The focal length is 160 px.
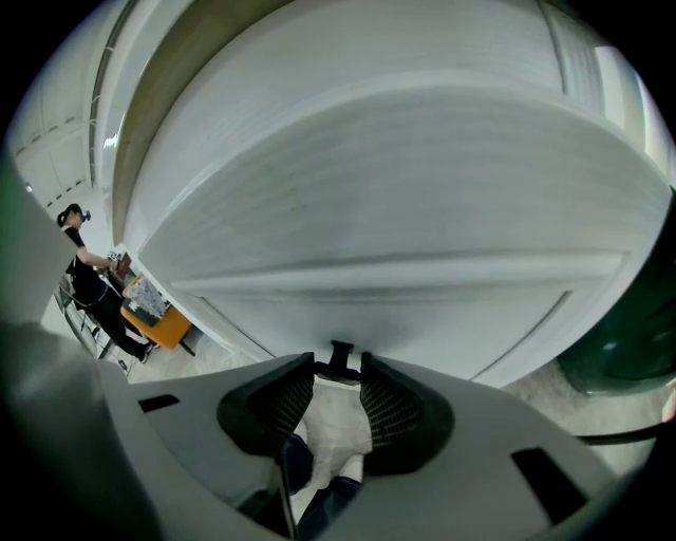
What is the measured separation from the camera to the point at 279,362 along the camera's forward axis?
0.090 m

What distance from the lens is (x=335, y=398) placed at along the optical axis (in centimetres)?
47.0

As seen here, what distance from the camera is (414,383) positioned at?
6.3cm
